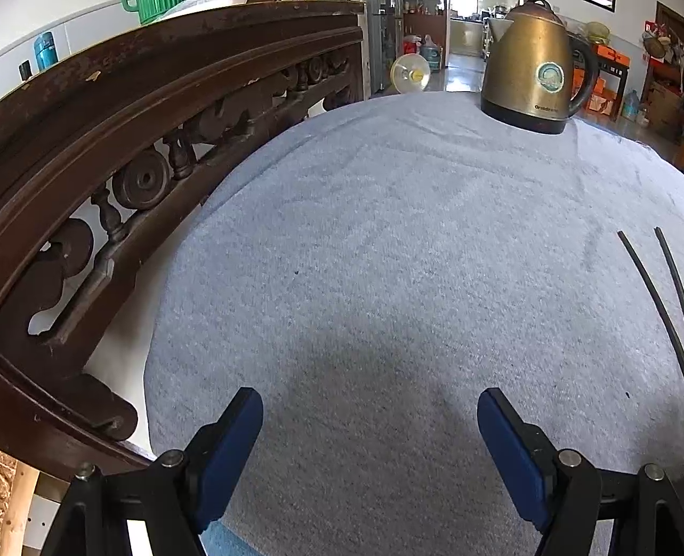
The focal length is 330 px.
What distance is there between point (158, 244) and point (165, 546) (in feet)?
0.958

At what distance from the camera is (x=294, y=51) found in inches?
16.38

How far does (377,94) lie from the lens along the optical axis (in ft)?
7.896

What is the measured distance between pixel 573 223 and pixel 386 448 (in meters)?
0.270

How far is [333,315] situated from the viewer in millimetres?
210

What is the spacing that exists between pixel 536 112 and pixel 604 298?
14.00 inches

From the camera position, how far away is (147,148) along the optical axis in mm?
240

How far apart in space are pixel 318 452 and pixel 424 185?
0.258m

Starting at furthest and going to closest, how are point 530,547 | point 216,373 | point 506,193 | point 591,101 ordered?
point 591,101 → point 506,193 → point 216,373 → point 530,547

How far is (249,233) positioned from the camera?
0.921ft

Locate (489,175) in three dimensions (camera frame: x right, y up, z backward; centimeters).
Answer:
(15.8, 11.5, -31.9)

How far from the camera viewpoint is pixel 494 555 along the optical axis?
99mm

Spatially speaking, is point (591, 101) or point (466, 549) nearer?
point (466, 549)

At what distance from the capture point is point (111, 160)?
0.660 feet

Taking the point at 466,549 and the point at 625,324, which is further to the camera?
the point at 625,324

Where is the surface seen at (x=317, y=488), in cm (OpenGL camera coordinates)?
(-1.4, -10.3, -13.7)

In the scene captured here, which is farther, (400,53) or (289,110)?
(400,53)

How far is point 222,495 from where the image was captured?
0.070m

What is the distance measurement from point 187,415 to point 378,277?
0.513 feet

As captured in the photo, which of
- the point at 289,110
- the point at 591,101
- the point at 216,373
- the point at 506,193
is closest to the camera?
the point at 216,373

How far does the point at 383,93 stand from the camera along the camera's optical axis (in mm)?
2391

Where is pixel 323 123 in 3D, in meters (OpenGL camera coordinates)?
(-0.031, 0.234, -0.457)

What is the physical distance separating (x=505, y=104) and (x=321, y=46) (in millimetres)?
339
